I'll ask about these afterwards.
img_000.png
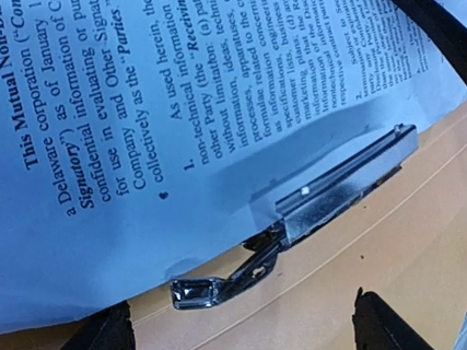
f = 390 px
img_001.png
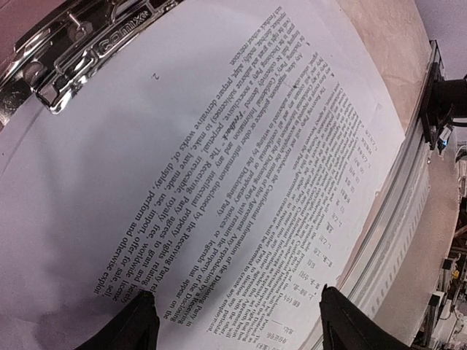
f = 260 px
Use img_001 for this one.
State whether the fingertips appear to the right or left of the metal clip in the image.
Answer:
Right
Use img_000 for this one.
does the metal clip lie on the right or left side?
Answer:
Right
